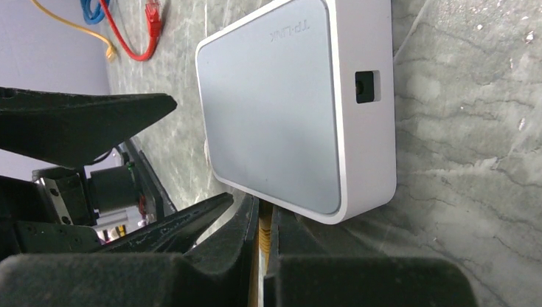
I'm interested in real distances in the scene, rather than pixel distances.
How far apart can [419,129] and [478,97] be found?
0.058ft

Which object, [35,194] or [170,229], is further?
[35,194]

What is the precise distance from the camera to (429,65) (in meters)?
0.083

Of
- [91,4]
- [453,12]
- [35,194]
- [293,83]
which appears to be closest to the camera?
[453,12]

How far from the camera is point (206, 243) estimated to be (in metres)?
0.086

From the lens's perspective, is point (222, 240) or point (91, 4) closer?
point (222, 240)

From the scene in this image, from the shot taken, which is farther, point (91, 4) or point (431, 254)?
point (91, 4)

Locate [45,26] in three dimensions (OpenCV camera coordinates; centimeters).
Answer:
(-39.8, -22.3, 57.9)

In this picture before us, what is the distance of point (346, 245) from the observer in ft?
0.405

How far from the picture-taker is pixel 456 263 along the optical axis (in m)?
0.086

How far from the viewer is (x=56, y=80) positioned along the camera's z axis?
0.622 m

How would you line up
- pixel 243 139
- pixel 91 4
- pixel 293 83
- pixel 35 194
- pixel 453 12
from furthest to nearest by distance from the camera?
1. pixel 91 4
2. pixel 35 194
3. pixel 243 139
4. pixel 293 83
5. pixel 453 12

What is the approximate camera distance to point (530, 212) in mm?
69

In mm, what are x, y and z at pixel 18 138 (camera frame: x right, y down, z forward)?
(-124, -7, 160)

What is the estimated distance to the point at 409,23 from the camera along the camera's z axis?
0.086m

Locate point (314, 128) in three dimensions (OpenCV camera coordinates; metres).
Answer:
(0.013, -0.007, 0.092)

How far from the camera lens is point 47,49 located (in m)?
0.594

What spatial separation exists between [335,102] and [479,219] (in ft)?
0.155

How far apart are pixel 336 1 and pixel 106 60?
0.659 m

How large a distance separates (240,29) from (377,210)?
81 millimetres

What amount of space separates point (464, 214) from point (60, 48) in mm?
713

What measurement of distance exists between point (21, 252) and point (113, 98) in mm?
85

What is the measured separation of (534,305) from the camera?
71 mm
